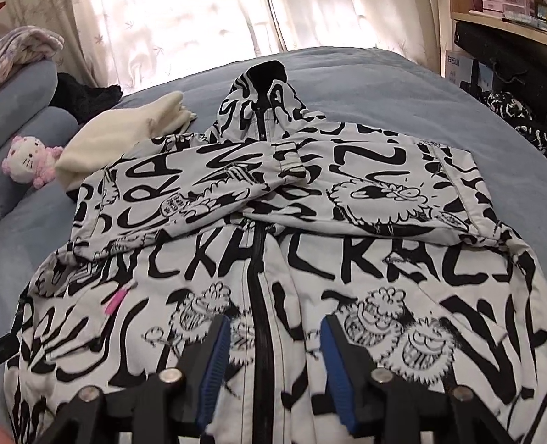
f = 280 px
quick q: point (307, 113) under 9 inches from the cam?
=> No
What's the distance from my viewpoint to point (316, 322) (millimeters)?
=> 192 millimeters
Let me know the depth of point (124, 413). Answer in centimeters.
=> 5.9 centimeters
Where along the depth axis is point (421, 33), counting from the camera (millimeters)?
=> 976 millimeters
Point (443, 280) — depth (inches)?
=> 8.6 inches
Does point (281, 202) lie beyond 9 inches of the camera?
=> Yes
